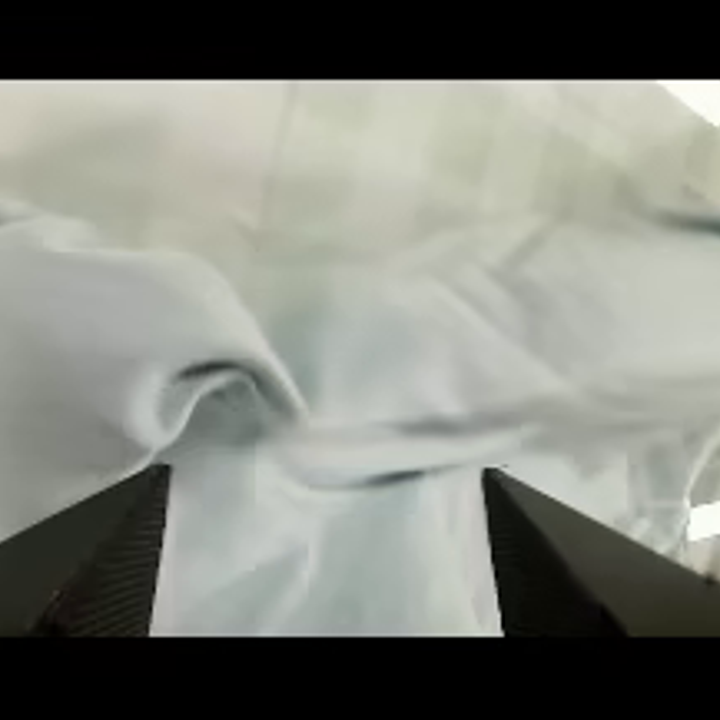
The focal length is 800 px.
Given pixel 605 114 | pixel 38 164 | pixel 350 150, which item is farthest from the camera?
pixel 605 114

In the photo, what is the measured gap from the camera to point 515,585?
0.11 metres

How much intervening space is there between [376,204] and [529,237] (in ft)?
0.35

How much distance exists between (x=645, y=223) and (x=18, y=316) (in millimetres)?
364

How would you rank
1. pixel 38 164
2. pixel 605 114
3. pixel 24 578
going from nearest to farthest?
pixel 24 578, pixel 38 164, pixel 605 114

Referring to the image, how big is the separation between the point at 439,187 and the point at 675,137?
208mm

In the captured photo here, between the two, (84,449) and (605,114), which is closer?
(84,449)

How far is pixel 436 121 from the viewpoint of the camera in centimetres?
31.1

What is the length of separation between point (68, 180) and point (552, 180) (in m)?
0.24

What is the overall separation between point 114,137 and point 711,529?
24.63 inches

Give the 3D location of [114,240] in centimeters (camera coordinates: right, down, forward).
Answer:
(-7.0, -3.4, 22.5)

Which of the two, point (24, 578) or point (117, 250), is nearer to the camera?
point (24, 578)

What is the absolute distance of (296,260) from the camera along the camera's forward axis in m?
0.28

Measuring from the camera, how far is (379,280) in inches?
12.18

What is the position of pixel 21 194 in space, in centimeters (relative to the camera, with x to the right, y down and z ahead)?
(-8.7, -4.3, 20.3)

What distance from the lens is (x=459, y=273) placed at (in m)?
0.35

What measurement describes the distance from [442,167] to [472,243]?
0.131 feet

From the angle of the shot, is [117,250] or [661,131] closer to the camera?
[117,250]

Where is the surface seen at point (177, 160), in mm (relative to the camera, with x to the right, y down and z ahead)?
(-54, -59, 234)

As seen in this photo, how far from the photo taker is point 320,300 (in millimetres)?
291

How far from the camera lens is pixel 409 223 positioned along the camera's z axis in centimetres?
31.6

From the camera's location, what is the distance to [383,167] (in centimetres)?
29.7

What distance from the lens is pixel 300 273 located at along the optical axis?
0.28 metres
